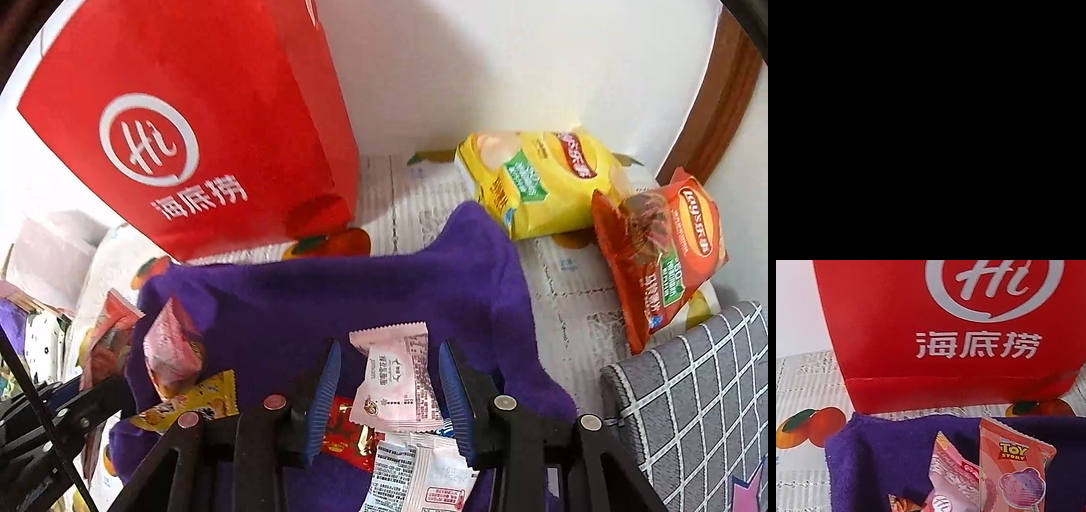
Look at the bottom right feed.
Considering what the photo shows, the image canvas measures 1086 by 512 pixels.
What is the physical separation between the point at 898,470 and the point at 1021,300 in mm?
159

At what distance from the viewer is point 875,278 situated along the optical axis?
0.166 meters

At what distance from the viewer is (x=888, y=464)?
0.728 ft

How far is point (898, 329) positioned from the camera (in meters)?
0.201

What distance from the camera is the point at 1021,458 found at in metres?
0.105

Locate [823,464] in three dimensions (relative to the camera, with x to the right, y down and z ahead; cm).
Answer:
(-10.2, 6.5, 24.1)

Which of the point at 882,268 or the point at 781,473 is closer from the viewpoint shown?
the point at 882,268

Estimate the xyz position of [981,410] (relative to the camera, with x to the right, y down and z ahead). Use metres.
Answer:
(0.051, 0.025, 0.283)

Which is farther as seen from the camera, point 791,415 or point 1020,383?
point 791,415

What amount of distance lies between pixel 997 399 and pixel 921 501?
0.419ft

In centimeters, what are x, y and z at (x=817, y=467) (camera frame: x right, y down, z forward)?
(-10.9, 6.7, 24.0)

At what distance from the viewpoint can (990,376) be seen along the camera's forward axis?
24.5cm

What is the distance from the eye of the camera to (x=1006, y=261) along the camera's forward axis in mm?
157

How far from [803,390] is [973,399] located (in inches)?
7.69

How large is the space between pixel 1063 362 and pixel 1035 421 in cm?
6.1

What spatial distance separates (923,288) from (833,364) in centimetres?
19.7

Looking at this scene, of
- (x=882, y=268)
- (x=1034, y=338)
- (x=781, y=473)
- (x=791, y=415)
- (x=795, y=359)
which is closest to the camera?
(x=882, y=268)

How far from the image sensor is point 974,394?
26.8 centimetres

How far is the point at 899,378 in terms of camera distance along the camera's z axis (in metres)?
0.243

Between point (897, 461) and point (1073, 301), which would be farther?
point (897, 461)

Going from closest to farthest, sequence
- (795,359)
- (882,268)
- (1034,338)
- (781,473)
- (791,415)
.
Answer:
(882,268) < (1034,338) < (781,473) < (791,415) < (795,359)

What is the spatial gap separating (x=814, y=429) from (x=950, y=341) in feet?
0.532

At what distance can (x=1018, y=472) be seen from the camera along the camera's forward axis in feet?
0.329
